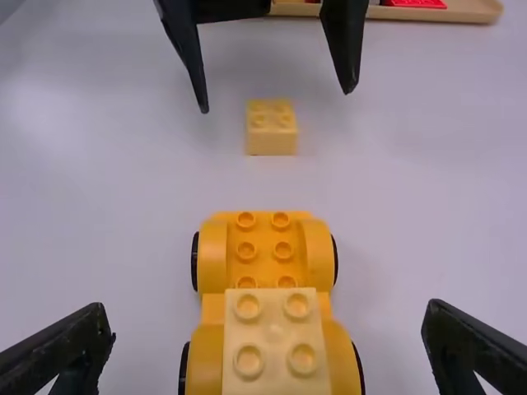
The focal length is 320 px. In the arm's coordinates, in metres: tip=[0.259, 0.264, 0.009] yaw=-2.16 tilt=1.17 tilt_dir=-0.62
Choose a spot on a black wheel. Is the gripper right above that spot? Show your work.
Black wheel: at (185, 350)
Where the gripper would land: (264, 331)
Gap right in the picture ≈ -0.026 m
Gap up in the picture ≈ -0.002 m
Picture right, in the arm's axes = (cos(yaw), sin(yaw)) = (cos(-2.16), sin(-2.16)) = (-0.556, -0.831)
Picture up, in the arm's axes = (-sin(yaw), cos(yaw)) = (0.831, -0.556)
Move = gap right × picture right + gap up × picture up = -0.026 × (-0.556, -0.831) + (-0.002) × (0.831, -0.556) = (0.013, 0.023) m
New position = tip + move = (0.259, 0.264) + (0.013, 0.023) = (0.272, 0.287) m
Distance to move = √(0.013² + 0.023²) = 0.026 m
Lined up (within 0.02 m)? 0.026 ≥ 0.02, so no
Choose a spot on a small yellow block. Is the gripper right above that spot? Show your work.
Small yellow block: at (272, 132)
Where the gripper would land: (264, 331)
Gap right in the picture ≈ 0.005 m
Gap up in the picture ≈ 0.127 m
Picture right, in the arm's axes = (cos(yaw), sin(yaw)) = (cos(-2.16), sin(-2.16)) = (-0.556, -0.831)
Picture up, in the arm's axes = (-sin(yaw), cos(yaw)) = (0.831, -0.556)
Move = gap right × picture right + gap up × picture up = 0.005 × (-0.556, -0.831) + 0.127 × (0.831, -0.556) = (0.103, -0.075) m
New position = tip + move = (0.259, 0.264) + (0.103, -0.075) = (0.362, 0.189) m
Distance to move = √(0.103² + (-0.075)²) = 0.127 m
Lined up (within 0.02 m)? 0.127 ≥ 0.02, so no
